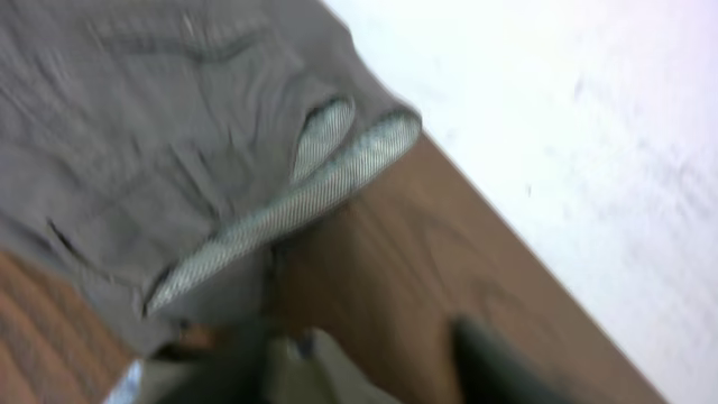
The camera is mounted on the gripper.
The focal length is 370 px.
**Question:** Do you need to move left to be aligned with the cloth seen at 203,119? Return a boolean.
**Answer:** true

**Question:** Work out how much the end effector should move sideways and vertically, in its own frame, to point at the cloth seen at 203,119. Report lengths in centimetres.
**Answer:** left 8.9, then up 2.4

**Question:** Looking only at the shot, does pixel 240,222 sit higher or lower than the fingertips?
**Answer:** higher

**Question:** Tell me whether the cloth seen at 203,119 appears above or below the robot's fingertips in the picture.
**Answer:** above

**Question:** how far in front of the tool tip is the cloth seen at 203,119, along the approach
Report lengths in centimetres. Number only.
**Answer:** 13.4

